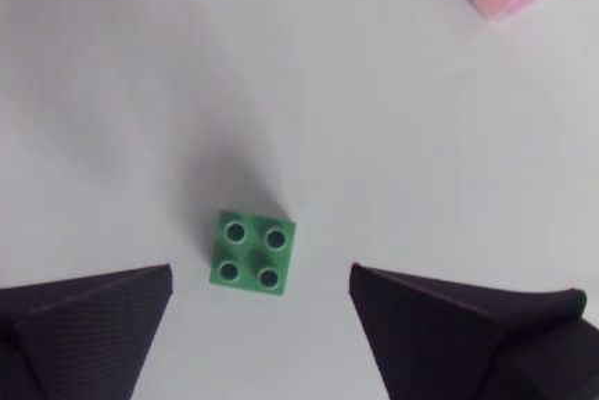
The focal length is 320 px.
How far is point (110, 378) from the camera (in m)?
0.060
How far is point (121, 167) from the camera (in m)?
0.146
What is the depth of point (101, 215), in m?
0.144
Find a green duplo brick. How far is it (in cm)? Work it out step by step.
Location: (253, 252)
Edges: (214, 245), (289, 259)
Span in the image = √((289 − 214)² + (259 − 245)²) = 76 px
Physical span ≈ 3.1 cm
Distance from the camera = focal length × physical span / span in the image = 320 × 3.1 / 76 = 13.1 cm
